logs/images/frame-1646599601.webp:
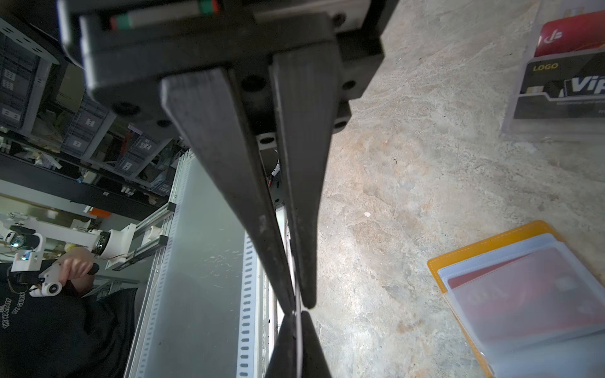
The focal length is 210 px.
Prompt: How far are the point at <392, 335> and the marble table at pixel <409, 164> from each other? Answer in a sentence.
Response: The marble table at pixel <409, 164> lies at a distance from the point at <392, 335> of about 0.206 m.

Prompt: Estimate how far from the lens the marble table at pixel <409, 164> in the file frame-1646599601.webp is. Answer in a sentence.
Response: In camera coordinates, the marble table at pixel <409, 164> in the file frame-1646599601.webp has a depth of 0.298 m.

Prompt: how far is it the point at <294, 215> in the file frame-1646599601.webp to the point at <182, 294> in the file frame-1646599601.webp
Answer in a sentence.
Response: The direct distance between the point at <294, 215> in the file frame-1646599601.webp and the point at <182, 294> in the file frame-1646599601.webp works out to 0.575 m.

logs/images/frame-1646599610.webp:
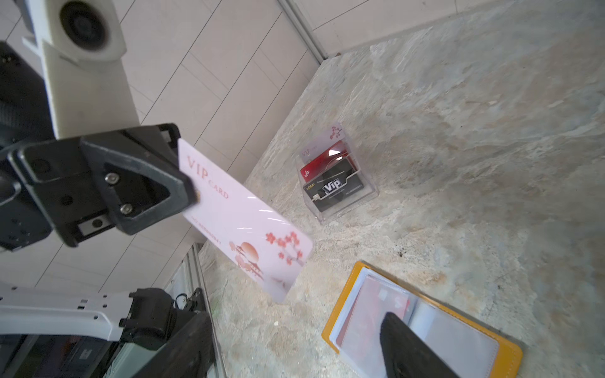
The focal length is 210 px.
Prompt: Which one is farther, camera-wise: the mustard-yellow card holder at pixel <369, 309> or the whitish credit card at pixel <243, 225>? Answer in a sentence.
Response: Seen from the camera, of the mustard-yellow card holder at pixel <369, 309> and the whitish credit card at pixel <243, 225> the further one is the mustard-yellow card holder.

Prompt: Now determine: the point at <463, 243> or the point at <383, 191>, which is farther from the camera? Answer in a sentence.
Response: Checking the point at <463, 243> against the point at <383, 191>, the farther from the camera turns out to be the point at <383, 191>.

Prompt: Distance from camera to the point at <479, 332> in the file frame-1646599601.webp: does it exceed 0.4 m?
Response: No.

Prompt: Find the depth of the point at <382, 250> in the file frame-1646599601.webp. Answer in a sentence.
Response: The camera sees the point at <382, 250> in the file frame-1646599601.webp at a depth of 0.280 m.

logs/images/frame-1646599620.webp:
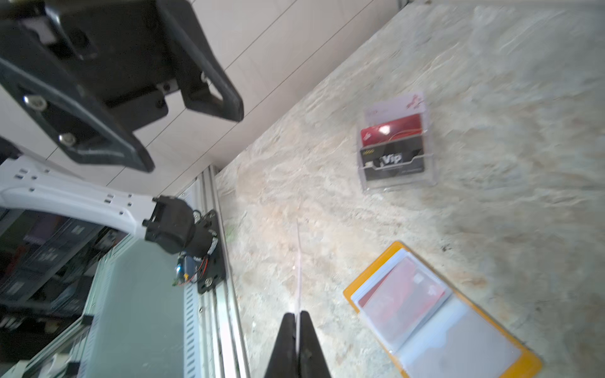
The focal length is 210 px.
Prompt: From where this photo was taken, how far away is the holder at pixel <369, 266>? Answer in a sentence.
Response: The distance from the camera to the holder at pixel <369, 266> is 0.300 m.

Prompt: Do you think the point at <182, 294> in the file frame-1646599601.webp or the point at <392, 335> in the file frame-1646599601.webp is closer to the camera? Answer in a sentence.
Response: For the point at <182, 294> in the file frame-1646599601.webp versus the point at <392, 335> in the file frame-1646599601.webp, closer to the camera is the point at <392, 335> in the file frame-1646599601.webp.

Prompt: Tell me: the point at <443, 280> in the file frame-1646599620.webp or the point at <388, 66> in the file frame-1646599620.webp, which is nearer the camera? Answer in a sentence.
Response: Looking at the point at <443, 280> in the file frame-1646599620.webp and the point at <388, 66> in the file frame-1646599620.webp, what sits nearer the lens is the point at <443, 280> in the file frame-1646599620.webp.

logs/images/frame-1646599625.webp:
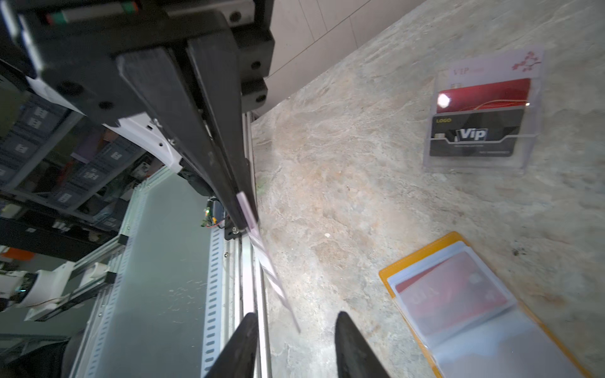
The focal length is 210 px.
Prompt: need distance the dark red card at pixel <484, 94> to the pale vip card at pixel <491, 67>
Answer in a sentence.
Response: The Euclidean distance from the dark red card at pixel <484, 94> to the pale vip card at pixel <491, 67> measures 0.036 m.

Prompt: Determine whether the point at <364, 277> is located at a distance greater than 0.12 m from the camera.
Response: Yes.

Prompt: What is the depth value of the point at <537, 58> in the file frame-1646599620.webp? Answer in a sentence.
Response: The distance from the camera to the point at <537, 58> in the file frame-1646599620.webp is 0.322 m.

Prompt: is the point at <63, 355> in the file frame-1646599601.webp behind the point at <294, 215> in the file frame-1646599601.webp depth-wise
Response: Yes.

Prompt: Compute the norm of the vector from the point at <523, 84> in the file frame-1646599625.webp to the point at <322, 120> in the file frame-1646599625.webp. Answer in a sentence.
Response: The distance separating the point at <523, 84> in the file frame-1646599625.webp and the point at <322, 120> in the file frame-1646599625.webp is roughly 0.308 m.

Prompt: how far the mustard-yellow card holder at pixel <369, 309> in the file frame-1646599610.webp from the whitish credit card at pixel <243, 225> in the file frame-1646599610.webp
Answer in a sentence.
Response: The estimated distance from the whitish credit card at pixel <243, 225> in the file frame-1646599610.webp to the mustard-yellow card holder at pixel <369, 309> in the file frame-1646599610.webp is 0.205 m.

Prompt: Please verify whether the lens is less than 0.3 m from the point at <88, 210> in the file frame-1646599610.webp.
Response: Yes.

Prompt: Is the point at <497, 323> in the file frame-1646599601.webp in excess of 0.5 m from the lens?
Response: No.

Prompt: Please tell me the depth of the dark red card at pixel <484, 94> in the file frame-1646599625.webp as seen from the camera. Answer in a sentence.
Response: From the lens, the dark red card at pixel <484, 94> in the file frame-1646599625.webp is about 0.258 m away.

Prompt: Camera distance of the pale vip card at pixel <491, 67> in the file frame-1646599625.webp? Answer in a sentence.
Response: The estimated depth of the pale vip card at pixel <491, 67> in the file frame-1646599625.webp from the camera is 0.263 m.

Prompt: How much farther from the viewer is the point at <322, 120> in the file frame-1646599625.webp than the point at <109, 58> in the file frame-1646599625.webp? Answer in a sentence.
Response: The extra depth of the point at <322, 120> in the file frame-1646599625.webp over the point at <109, 58> in the file frame-1646599625.webp is 0.399 m.

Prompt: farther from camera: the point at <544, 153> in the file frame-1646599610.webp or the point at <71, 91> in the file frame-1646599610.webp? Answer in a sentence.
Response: Seen from the camera, of the point at <544, 153> in the file frame-1646599610.webp and the point at <71, 91> in the file frame-1646599610.webp the further one is the point at <544, 153> in the file frame-1646599610.webp.

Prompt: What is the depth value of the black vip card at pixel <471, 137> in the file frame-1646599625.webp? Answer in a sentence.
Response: The distance from the camera to the black vip card at pixel <471, 137> in the file frame-1646599625.webp is 0.270 m.

